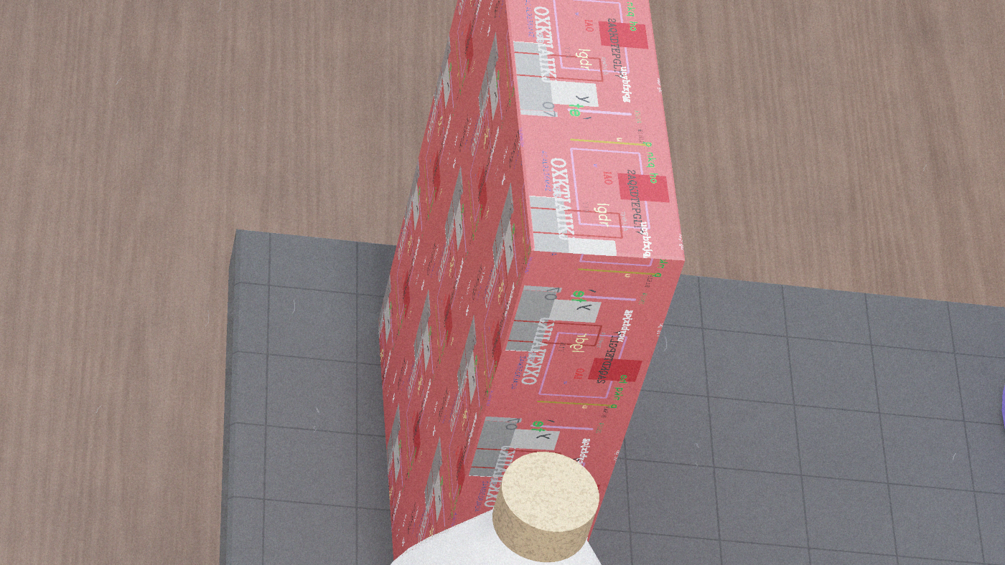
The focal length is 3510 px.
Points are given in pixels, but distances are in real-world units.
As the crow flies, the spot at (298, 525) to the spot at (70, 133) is 1.40 meters.
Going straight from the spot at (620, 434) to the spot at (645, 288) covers 0.08 meters.
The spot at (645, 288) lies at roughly 1.20 meters from the camera.
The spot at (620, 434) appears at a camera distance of 1.26 meters.
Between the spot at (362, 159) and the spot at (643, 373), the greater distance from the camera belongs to the spot at (362, 159).
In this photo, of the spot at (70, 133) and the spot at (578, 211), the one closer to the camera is the spot at (578, 211).
